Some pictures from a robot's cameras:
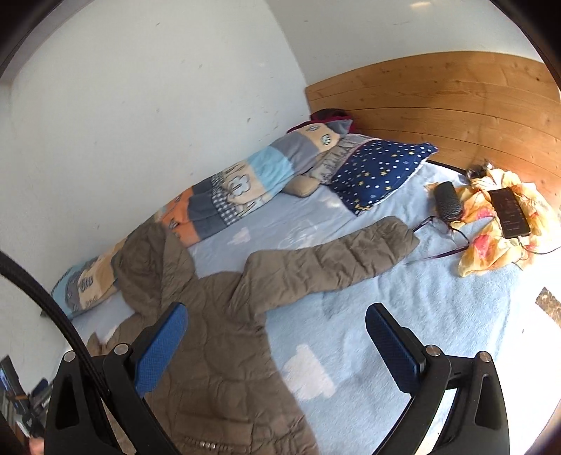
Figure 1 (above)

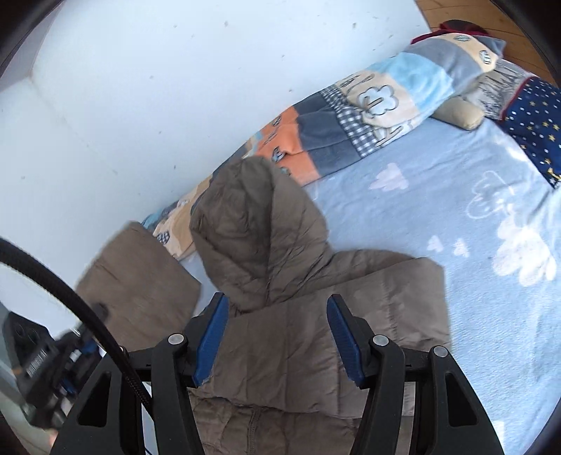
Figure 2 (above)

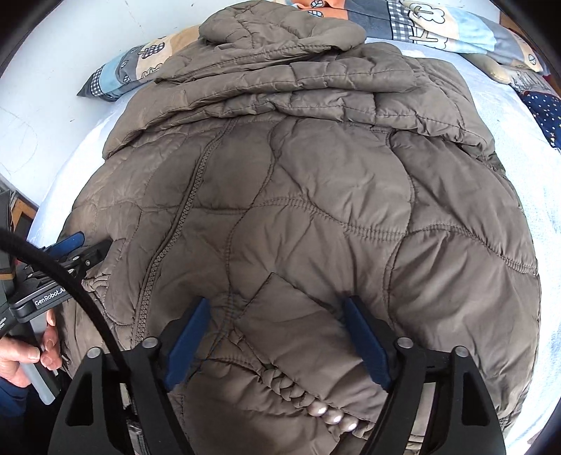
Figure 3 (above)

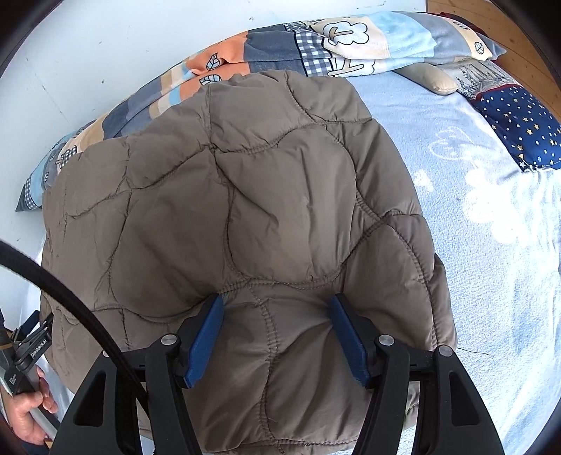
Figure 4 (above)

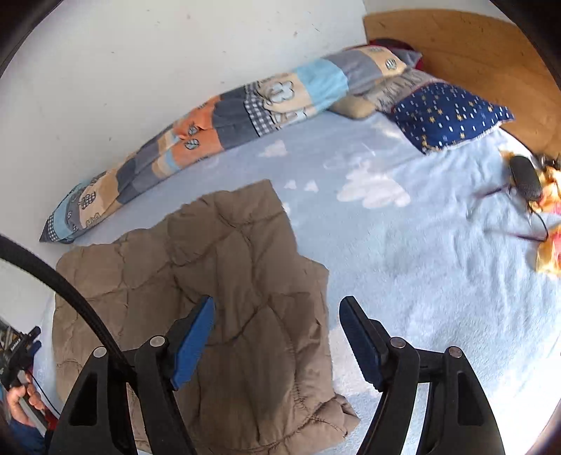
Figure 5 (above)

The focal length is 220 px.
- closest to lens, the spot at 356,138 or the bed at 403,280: bed at 403,280
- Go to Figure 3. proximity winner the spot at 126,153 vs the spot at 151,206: spot at 151,206
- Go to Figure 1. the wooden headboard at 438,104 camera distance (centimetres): 42.7
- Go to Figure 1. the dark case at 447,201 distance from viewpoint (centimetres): 36.7
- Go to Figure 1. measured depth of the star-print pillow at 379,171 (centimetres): 54.8
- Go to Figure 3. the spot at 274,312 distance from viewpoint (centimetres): 9.8
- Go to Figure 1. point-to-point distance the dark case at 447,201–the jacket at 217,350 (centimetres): 56.7
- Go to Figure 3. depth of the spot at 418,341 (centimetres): 7.5
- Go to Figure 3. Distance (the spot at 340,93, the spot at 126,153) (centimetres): 26.5
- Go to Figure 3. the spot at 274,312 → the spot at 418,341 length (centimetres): 7.2
